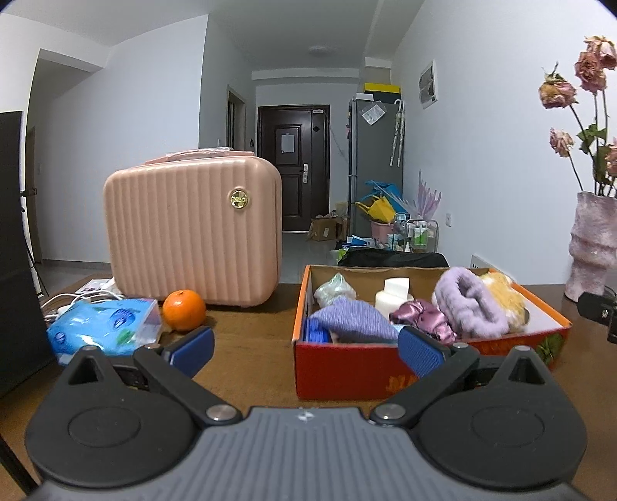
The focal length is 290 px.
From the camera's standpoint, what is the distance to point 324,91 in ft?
13.39

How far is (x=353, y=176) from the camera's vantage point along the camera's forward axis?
284.4 cm

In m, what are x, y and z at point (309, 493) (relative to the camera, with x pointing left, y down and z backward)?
(0.000, 0.039, -0.036)

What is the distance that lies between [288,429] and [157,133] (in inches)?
116.99

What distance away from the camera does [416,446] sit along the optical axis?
0.156 feet

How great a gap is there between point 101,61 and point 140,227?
11.158ft

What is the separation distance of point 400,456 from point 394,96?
323.8 cm

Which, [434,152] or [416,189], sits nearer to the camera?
[434,152]

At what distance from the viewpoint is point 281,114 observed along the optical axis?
14.072 feet

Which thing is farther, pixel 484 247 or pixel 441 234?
pixel 441 234

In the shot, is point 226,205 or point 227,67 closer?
point 226,205

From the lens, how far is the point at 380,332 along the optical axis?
27.0 centimetres

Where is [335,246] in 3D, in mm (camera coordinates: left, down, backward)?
(-383, -153, -3919)

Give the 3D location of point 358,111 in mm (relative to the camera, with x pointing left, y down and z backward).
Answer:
(-524, -1497, -2646)

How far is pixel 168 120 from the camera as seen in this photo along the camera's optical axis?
2.30 meters

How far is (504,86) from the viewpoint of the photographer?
2.947 ft

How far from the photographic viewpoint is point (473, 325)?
0.830 ft

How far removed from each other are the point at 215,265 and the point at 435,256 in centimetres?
98.9

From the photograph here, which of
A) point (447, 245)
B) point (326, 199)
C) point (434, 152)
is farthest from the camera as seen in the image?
point (326, 199)

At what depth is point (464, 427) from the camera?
0.157 ft

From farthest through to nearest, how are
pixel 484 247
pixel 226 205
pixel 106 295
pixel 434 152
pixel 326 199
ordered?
pixel 326 199 → pixel 434 152 → pixel 484 247 → pixel 106 295 → pixel 226 205

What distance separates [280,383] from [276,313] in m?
0.17

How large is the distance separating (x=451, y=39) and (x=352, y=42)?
6.610 ft
